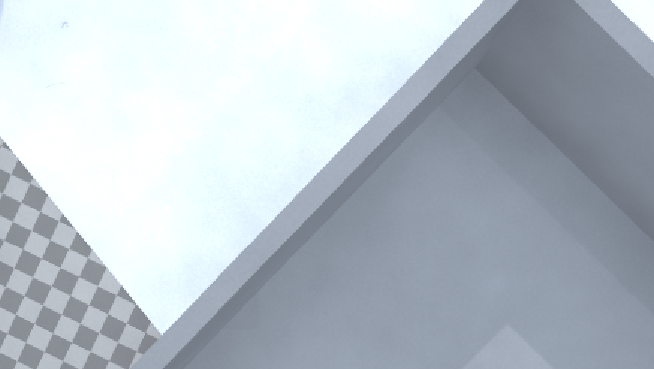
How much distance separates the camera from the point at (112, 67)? 22.1 cm
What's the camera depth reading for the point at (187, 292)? 21.3 cm
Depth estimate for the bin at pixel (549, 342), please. 19.9 cm
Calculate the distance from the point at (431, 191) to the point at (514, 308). 5.4 cm
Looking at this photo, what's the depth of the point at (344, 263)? 20.7 cm
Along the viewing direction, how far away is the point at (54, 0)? 22.4 cm
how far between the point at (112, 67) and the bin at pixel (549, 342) 19.8 cm
